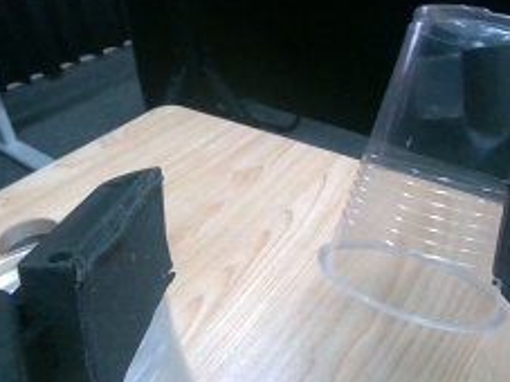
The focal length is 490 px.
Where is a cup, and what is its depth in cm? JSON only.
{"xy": [407, 252], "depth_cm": 15.5}
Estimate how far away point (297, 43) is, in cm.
125.6
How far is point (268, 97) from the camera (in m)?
1.432
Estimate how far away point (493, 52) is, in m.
0.131
